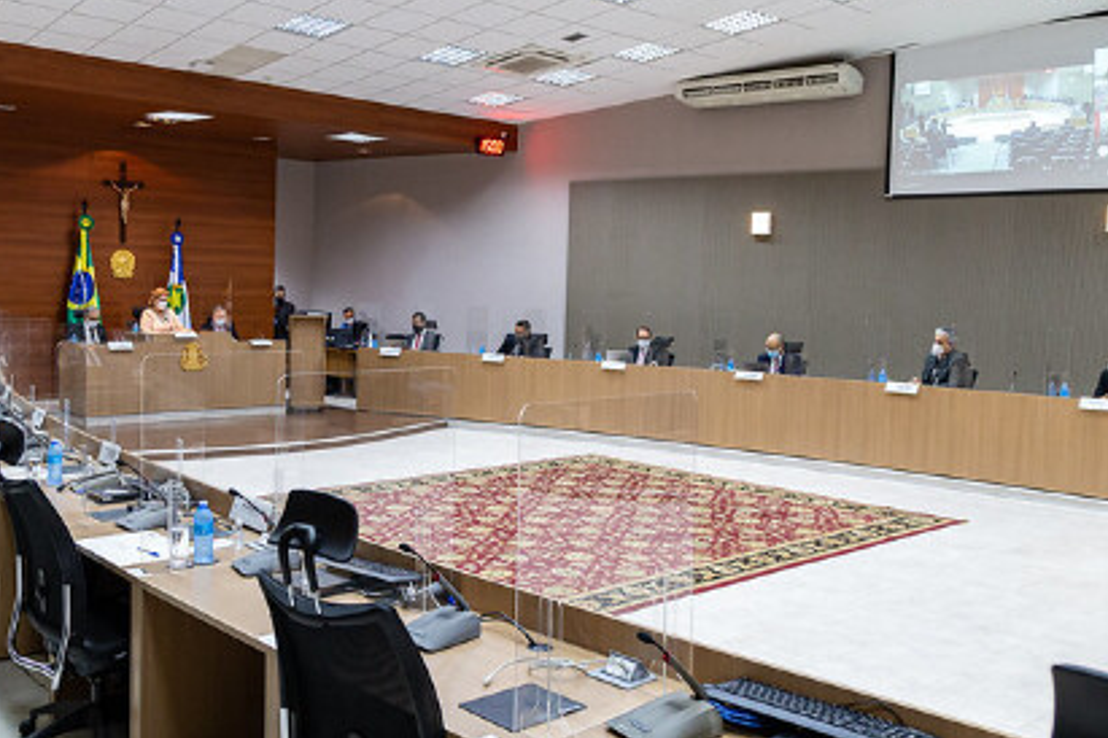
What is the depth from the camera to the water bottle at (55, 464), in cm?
473.8
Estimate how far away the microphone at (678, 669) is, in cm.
226.8
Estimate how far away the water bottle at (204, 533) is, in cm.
338.5
